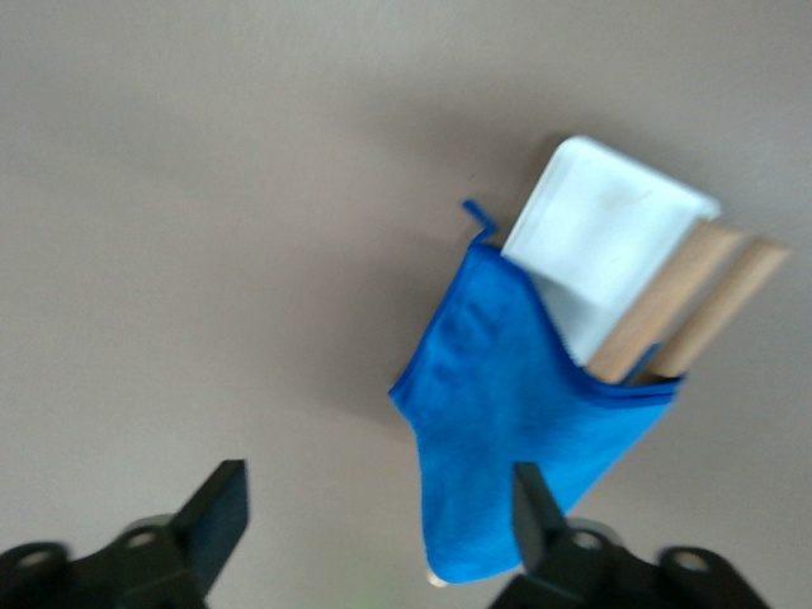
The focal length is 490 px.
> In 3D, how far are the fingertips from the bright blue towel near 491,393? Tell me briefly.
From the fingertips, the distance to the bright blue towel near 491,393 comes to 5.4 inches.
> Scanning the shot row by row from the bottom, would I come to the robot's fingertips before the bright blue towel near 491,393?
Yes.
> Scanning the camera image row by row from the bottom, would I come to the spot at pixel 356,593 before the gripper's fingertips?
Yes.
